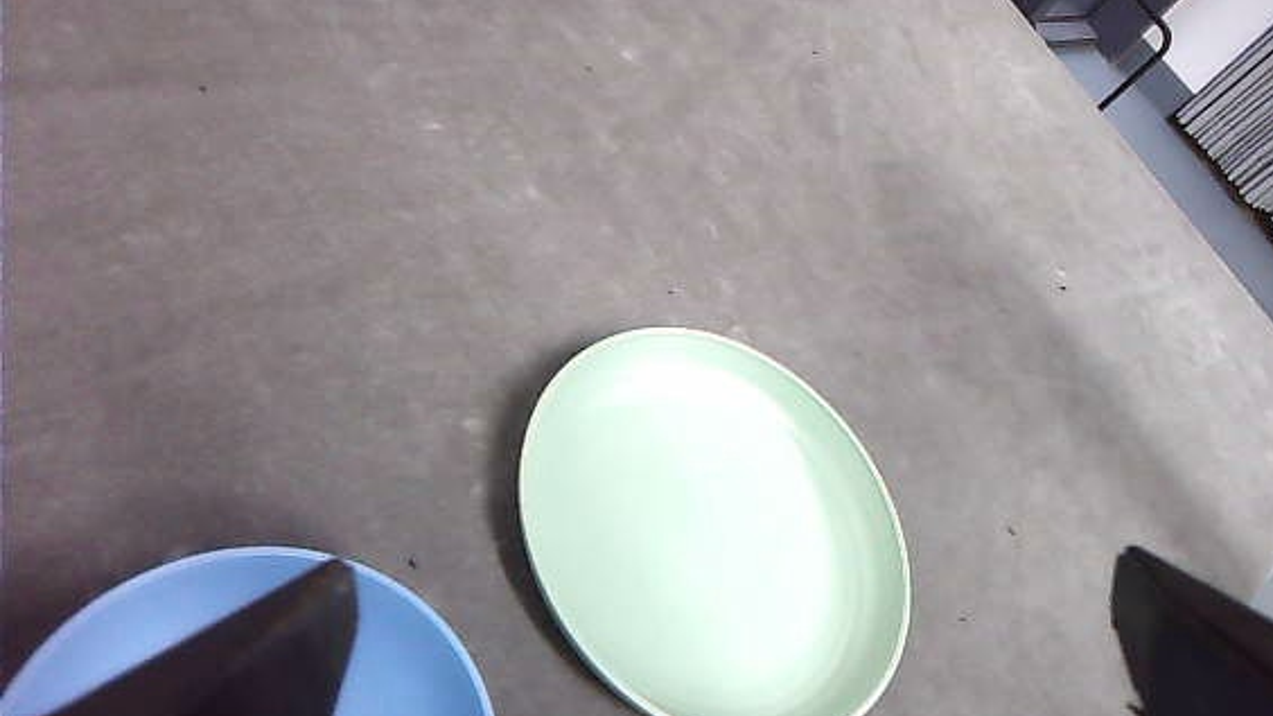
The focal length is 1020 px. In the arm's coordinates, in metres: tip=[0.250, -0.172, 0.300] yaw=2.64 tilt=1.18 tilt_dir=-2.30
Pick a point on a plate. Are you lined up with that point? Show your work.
Plate: pixel (716, 534)
Where the gripper would land, going straight down: below the image
Gap right in the image ≈ 0.128 m
Gap up in the image ≈ 0.195 m
Image right, in the arm's axes = (cos(yaw), sin(yaw)) = (cos(2.64), sin(2.64)) = (-0.877, 0.481)
Image up, in the arm's axes = (-sin(yaw), cos(yaw)) = (-0.481, -0.877)
Move = gap right × image right + gap up × image up = 0.128 × (-0.877, 0.481) + 0.195 × (-0.481, -0.877) = (-0.206, -0.109) m
New position = tip + move = (0.250, -0.172) + (-0.206, -0.109) = (0.044, -0.281) m
Distance to move = √((-0.206)² + (-0.109)²) = 0.233 m
Lined up (within 0.02 m)? 0.233 ≥ 0.02, so no
